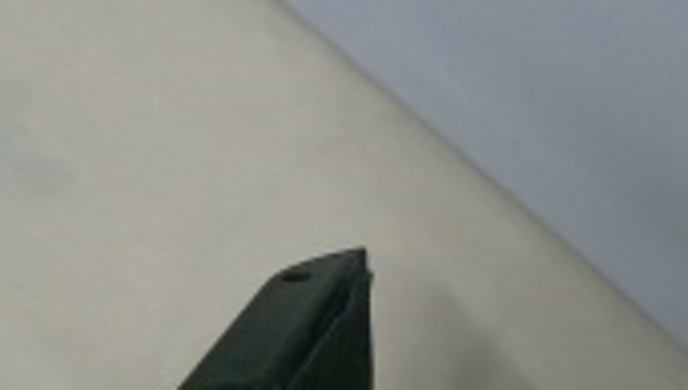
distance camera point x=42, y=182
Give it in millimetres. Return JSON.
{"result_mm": 165}
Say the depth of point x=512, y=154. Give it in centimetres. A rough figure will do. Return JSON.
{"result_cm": 15}
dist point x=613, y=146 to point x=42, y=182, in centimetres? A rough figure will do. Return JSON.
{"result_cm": 10}
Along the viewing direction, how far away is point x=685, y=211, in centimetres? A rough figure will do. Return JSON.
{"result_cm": 13}
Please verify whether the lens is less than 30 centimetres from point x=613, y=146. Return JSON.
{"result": true}
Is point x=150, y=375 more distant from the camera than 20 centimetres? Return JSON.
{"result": false}
